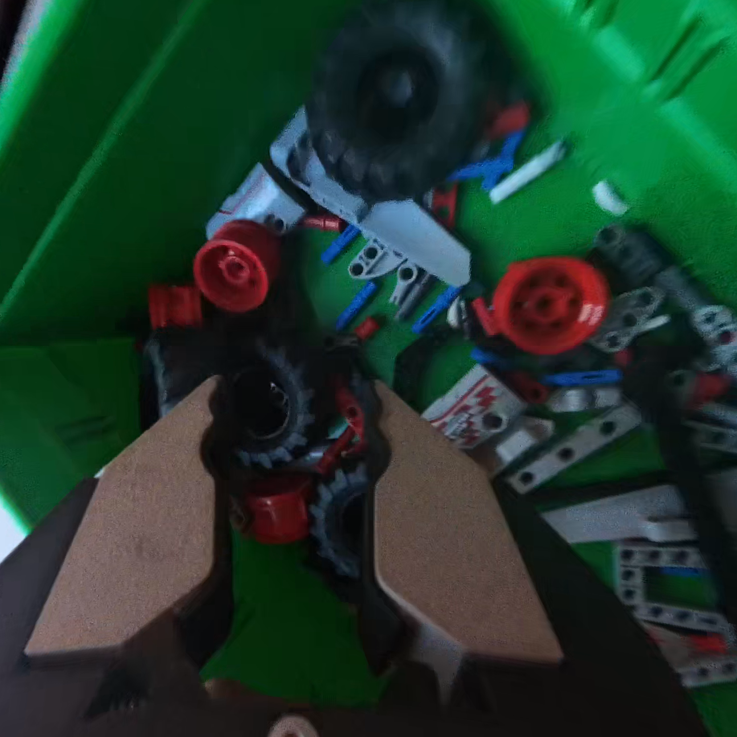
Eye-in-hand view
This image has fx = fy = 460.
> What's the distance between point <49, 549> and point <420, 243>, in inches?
6.1in
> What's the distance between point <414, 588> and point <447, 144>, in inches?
5.4in
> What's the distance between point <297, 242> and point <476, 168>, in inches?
2.8in
